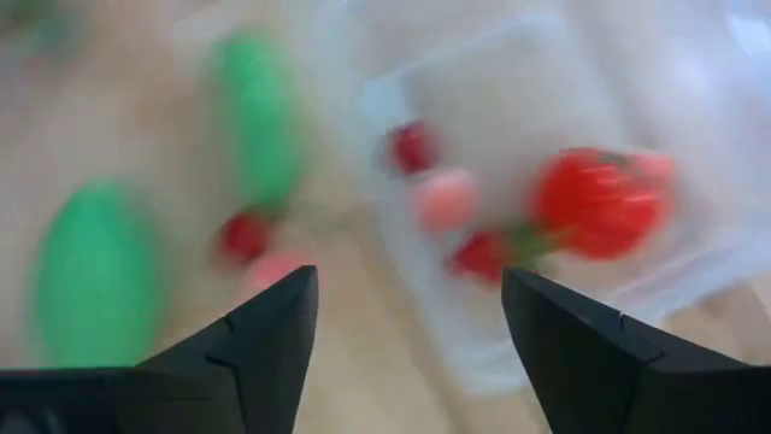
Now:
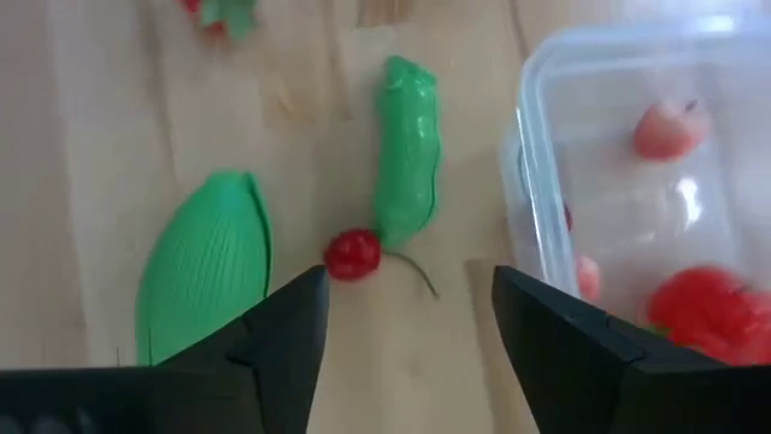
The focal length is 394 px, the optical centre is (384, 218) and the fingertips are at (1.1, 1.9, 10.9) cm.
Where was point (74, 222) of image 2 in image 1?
out of view
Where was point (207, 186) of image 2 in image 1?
[70, 208]
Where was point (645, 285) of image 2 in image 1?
[526, 179]
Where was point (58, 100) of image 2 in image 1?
out of view
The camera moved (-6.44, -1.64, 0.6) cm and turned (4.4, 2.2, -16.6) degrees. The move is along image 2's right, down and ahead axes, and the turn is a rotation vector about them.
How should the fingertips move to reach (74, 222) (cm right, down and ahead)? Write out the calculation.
In image 1: out of view, so can't triangulate
Estimated depth ≈ 17.3 cm
Right of the camera ≈ -13.8 cm
Down from the camera ≈ 0.2 cm
Offset = (right, down, depth) - fingertips = (-13.8, 0.2, 17.3) - (1.1, 1.9, 10.9) = (-14.9, -1.7, 6.4) cm
Would the fingertips close on that exact spot? no
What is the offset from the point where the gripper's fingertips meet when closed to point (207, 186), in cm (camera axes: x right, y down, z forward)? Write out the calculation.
In image 1: (70, 208)
Lens distortion: small
Without the rotation = (70, 208) rotated by (-4.4, -2.2, 16.6) degrees = (59, 144)
Shift in x = 59 - 207 = -148 px
Pixels from centre = 59 - 384 = -325 px
Depth = (focal length · move right - pixels from centre · move ahead) / shift = (394 · (-6.44) - (-325) · 0.6) / (-148) = (-2537.36 - (-195)) / (-148) = -2342.36 / (-148) = 15.8 cm
Right of the camera = (x - centre x) · depth / focal length = (207 - 384) · 15.8 / 394 = -7.1 cm
Down from the camera = (y - centre y) · depth / focal length = (186 - 218) · 15.8 / 394 = -1.3 cm
Offset = (right, down, depth) - fingertips = (-7.1, -1.3, 15.8) - (1.1, 1.9, 10.9) = (-8.2, -3.2, 4.9) cm
Would the fingertips close on that exact spot? no
